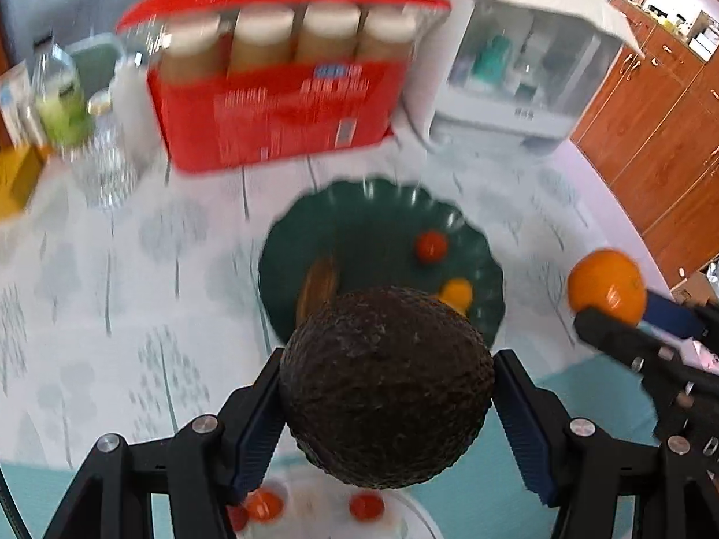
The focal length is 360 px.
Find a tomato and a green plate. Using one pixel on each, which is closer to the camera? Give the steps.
Tomato: pixel (367, 505), depth ~ 22.8 cm
Green plate: pixel (367, 224), depth ~ 38.4 cm
Depths: 22.8 < 38.4
Answer: tomato
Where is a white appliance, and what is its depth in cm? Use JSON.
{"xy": [527, 44], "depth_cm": 36.5}
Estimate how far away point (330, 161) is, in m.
0.436
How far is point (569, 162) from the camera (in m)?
0.576
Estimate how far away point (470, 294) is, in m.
0.340
